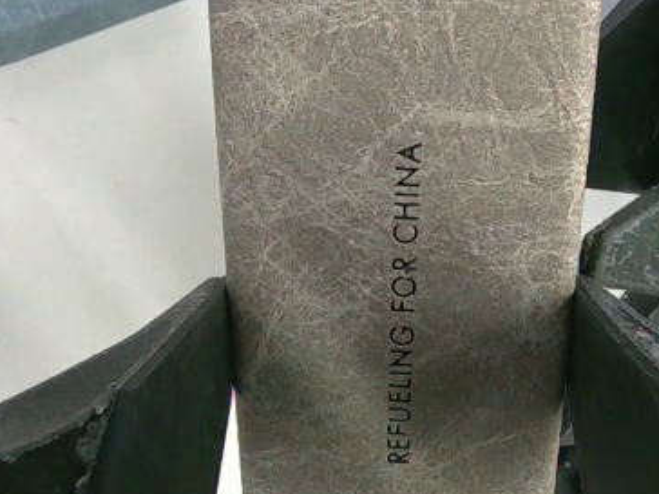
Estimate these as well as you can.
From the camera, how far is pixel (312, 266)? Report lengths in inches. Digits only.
4.9
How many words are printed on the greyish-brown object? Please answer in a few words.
Three words.
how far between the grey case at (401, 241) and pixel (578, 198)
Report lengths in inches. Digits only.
1.2
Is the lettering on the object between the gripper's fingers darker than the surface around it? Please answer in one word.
Yes
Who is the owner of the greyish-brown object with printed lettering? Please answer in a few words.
The photo cannot show that.
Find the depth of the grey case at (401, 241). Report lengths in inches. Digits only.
4.8
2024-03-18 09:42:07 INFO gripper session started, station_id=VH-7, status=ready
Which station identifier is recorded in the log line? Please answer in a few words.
Station VH-7.
